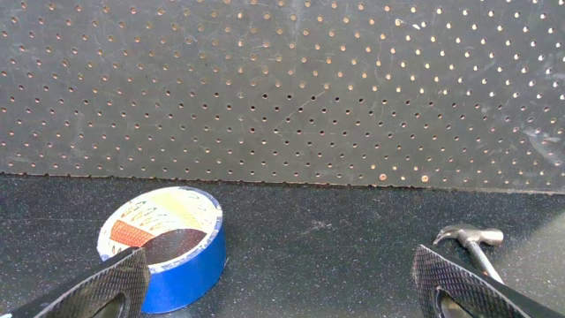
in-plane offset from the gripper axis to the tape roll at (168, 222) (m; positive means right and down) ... (-0.11, 0.10)
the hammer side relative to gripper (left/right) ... right
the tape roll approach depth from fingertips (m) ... 0.14
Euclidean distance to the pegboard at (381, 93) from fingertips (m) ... 0.25
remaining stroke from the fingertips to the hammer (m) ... 0.14
